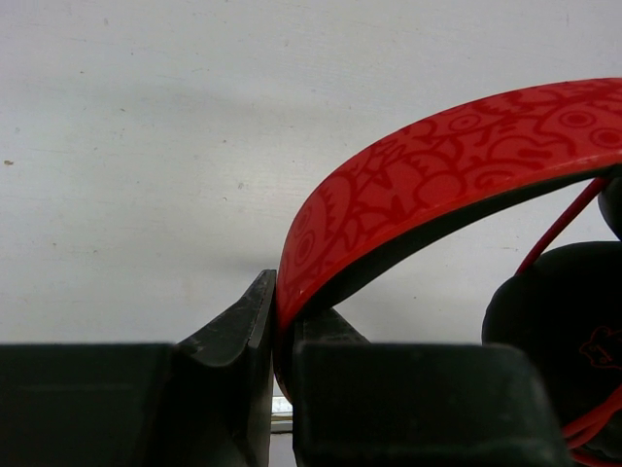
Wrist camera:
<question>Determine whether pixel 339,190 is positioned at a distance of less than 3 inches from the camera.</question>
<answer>No.</answer>
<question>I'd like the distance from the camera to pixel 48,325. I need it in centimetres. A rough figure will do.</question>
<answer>33 centimetres.</answer>
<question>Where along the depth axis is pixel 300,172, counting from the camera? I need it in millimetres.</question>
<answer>381 millimetres.</answer>
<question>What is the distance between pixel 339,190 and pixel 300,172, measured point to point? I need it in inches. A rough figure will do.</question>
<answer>11 inches.</answer>
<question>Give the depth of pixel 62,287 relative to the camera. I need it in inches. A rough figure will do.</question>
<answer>13 inches.</answer>
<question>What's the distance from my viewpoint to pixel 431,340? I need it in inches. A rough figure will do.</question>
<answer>16 inches.</answer>
